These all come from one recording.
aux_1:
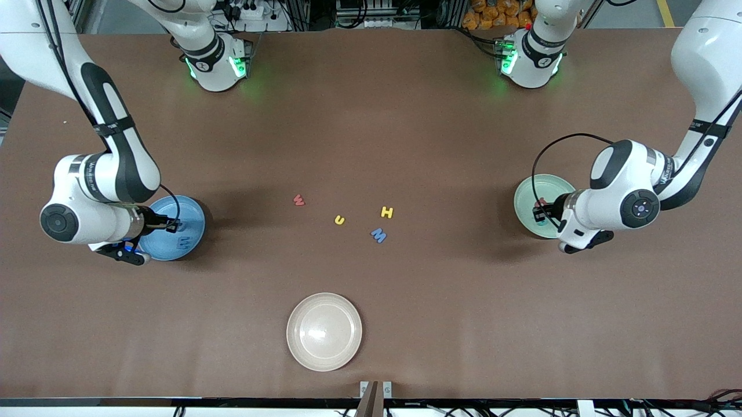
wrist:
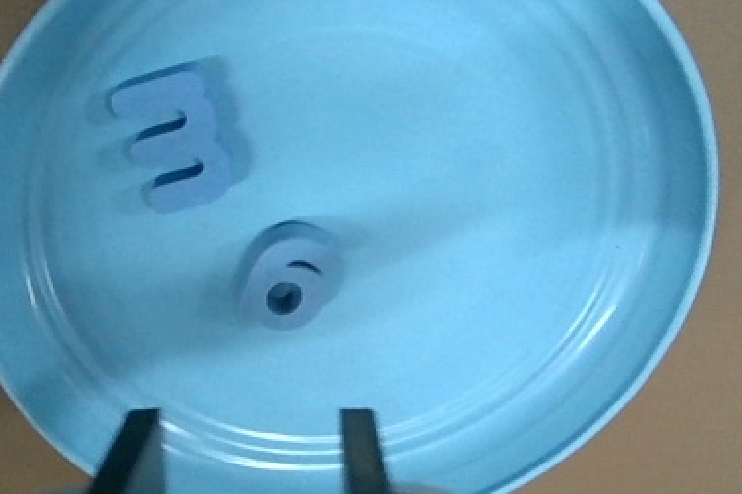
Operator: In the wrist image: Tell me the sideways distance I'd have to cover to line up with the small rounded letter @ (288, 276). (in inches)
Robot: 0.3 in to the right
